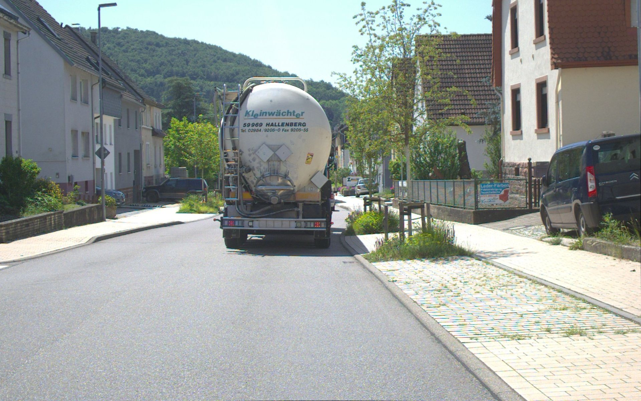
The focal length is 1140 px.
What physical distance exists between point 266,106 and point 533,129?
1611 centimetres

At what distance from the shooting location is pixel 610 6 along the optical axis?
108 feet

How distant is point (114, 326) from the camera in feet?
38.5

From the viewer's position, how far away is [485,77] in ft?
206

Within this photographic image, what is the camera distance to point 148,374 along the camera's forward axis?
8.86 metres

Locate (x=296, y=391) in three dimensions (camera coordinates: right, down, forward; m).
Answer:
(-0.16, 1.41, 8.35)

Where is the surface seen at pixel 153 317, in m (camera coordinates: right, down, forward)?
(-1.82, 1.32, 12.62)

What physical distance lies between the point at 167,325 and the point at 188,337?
39.6 inches

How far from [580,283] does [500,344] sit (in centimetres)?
510

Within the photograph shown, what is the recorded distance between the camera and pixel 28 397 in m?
8.03

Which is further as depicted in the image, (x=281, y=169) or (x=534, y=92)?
(x=534, y=92)

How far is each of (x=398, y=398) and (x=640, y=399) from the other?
1.64 meters

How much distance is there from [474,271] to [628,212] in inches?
176

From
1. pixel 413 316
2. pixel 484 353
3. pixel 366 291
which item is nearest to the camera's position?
pixel 484 353

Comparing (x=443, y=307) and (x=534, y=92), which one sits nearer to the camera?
(x=443, y=307)

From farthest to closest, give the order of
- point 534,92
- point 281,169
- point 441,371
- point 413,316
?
point 534,92 > point 281,169 > point 413,316 > point 441,371

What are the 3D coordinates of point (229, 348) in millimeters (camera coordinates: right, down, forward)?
(-801, 1361, 10321)

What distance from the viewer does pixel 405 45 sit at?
21.9 meters

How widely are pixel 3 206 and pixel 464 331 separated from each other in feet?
76.5

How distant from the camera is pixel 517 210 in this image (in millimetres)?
33111

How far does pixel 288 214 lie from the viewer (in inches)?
981

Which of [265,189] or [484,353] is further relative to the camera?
[265,189]

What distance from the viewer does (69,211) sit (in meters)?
35.1
